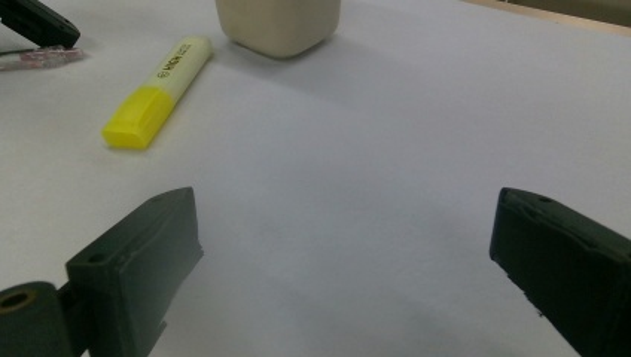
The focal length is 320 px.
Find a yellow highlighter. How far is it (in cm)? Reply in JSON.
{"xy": [134, 124], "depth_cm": 17.2}
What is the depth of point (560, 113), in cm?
21.2
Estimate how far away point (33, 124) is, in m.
0.192
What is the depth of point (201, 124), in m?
0.195
